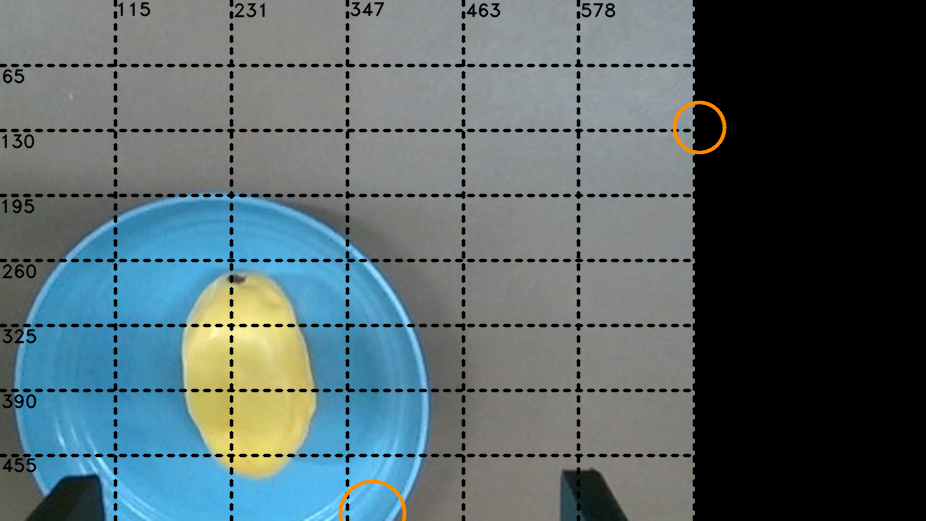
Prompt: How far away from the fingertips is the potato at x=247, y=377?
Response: 0.162 meters.

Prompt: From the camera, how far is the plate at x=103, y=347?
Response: 0.382 meters.

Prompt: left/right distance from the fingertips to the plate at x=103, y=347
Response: Left by 0.126 meters.

